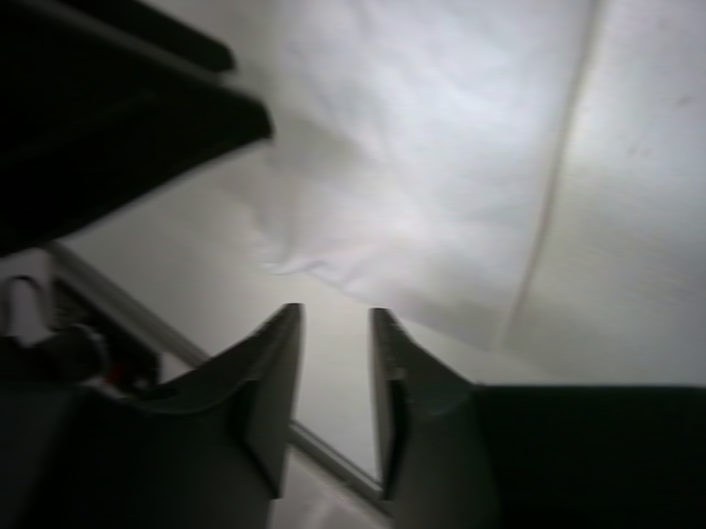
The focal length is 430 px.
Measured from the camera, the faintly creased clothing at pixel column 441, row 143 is 214mm away.
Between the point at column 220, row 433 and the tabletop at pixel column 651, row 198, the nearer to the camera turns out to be the point at column 220, row 433.
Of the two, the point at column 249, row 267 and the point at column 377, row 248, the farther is the point at column 249, row 267.
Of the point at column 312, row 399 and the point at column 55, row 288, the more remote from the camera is the point at column 55, row 288.
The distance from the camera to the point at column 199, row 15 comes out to 278mm.
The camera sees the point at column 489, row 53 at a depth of 189mm.
